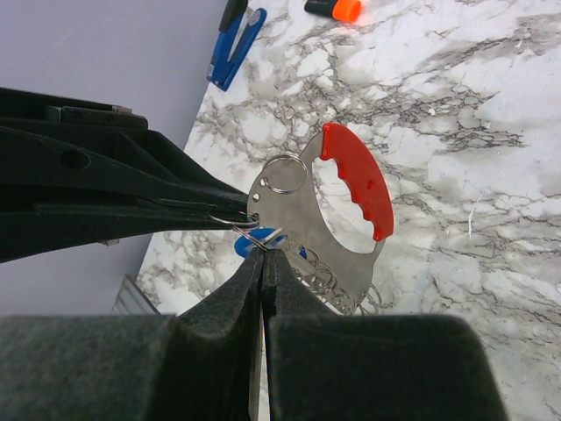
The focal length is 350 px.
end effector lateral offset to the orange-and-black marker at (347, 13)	right by 9.6 cm
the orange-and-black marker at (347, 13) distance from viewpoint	43.5 cm
